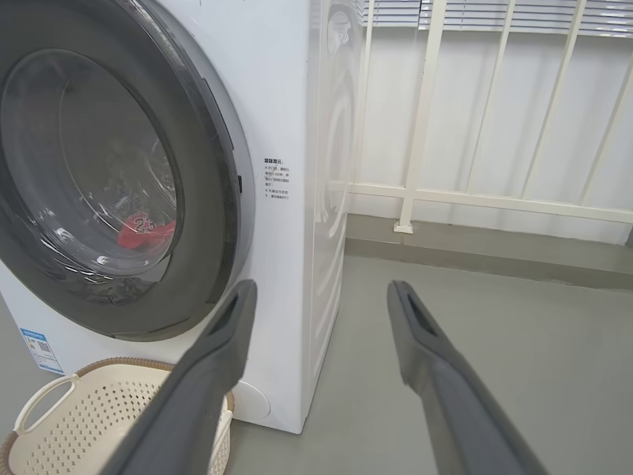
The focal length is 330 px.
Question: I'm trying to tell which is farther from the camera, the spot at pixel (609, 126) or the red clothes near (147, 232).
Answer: It would be the spot at pixel (609, 126).

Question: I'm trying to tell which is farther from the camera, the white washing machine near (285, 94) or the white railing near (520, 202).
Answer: It would be the white railing.

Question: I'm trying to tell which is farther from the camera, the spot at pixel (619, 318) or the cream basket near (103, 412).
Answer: It would be the spot at pixel (619, 318).

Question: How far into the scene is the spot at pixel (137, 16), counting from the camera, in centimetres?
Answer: I'd say 31.7 centimetres.

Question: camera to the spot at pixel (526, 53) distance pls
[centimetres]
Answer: 116.9 centimetres from the camera.

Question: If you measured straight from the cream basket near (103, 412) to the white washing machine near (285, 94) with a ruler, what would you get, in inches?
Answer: Looks like 25.6 inches.

